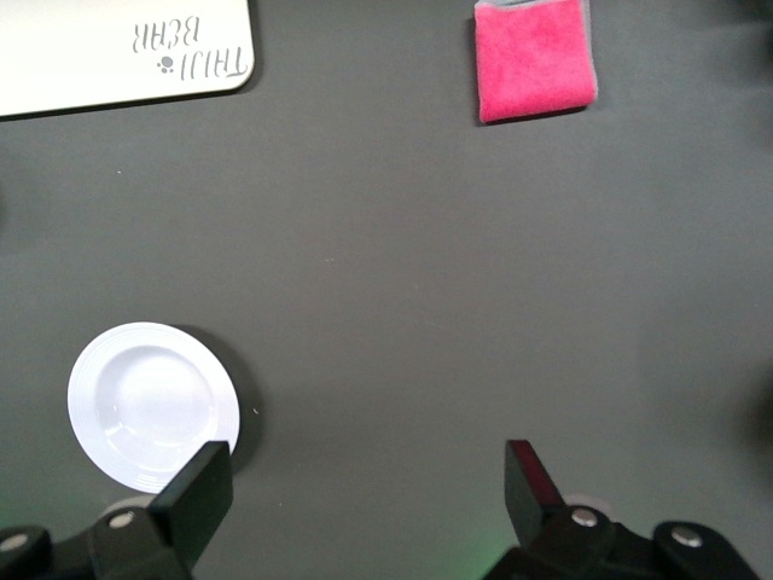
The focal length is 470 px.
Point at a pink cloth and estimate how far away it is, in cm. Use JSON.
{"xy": [533, 45], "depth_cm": 48.5}
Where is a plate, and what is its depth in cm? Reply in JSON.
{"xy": [151, 395], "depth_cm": 59.0}
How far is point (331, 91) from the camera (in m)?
0.524
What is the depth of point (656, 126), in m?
0.501
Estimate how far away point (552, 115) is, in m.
0.508
